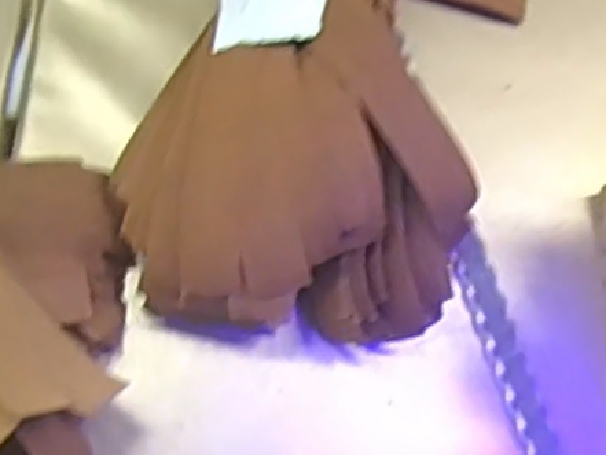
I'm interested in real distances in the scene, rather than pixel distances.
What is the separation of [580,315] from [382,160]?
0.10 meters

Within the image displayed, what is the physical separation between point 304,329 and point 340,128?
71 millimetres

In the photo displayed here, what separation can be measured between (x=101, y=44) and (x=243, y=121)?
0.262 ft

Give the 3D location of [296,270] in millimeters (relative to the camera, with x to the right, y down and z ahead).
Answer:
(-2, 13, 299)

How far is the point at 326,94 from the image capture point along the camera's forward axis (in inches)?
12.21

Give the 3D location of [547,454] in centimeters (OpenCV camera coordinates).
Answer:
(7.9, 7.4, 31.8)

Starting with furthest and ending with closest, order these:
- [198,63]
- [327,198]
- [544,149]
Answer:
[544,149], [198,63], [327,198]

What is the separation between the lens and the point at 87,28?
0.36m

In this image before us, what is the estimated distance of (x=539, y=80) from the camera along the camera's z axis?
0.38 m

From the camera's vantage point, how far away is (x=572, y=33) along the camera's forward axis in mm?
394

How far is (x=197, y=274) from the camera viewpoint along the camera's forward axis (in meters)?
0.30

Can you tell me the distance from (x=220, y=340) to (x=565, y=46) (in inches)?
7.25

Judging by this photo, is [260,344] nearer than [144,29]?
Yes

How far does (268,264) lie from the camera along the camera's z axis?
0.981 feet

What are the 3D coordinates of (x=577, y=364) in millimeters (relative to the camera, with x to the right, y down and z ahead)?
(94, 47, 336)

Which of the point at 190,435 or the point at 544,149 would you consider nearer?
the point at 190,435

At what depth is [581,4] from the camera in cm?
40.0

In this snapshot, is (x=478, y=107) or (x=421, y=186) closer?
(x=421, y=186)

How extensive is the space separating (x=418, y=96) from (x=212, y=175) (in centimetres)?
7.1

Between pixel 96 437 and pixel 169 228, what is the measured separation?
0.07 meters

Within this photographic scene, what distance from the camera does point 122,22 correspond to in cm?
36.2

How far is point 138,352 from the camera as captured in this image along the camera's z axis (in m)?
0.32

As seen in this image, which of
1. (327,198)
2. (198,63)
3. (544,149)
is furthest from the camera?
(544,149)
